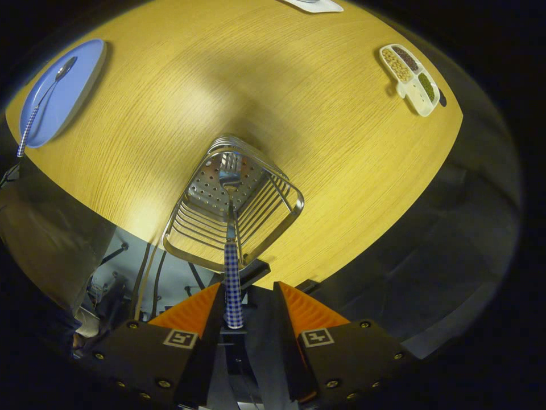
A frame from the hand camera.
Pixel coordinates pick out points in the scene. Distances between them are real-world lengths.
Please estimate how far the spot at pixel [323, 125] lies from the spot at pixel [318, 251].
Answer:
Roughly 9.7 inches in a straight line.
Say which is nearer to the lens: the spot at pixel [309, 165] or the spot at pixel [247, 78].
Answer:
Closer: the spot at pixel [247, 78]
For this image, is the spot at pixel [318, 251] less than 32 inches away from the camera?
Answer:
yes
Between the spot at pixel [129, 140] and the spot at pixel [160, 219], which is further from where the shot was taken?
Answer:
Probably the spot at pixel [160, 219].
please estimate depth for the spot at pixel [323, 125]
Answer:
8.1 inches, roughly.
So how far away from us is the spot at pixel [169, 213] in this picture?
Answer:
It's roughly 8.8 inches from the lens.
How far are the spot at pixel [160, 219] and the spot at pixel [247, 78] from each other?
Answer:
Straight line: 9.2 inches.
